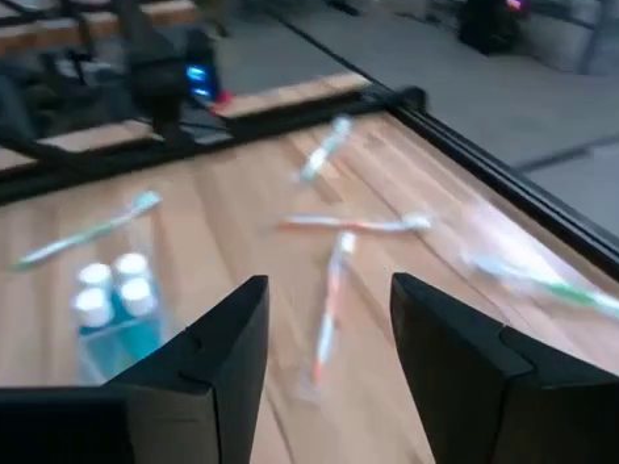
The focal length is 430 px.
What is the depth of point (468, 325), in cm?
7.9
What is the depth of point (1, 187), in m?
0.604
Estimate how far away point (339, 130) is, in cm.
68.5
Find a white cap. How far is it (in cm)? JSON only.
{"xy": [91, 304], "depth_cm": 31.8}
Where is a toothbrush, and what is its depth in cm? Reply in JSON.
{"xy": [149, 199], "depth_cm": 57.3}
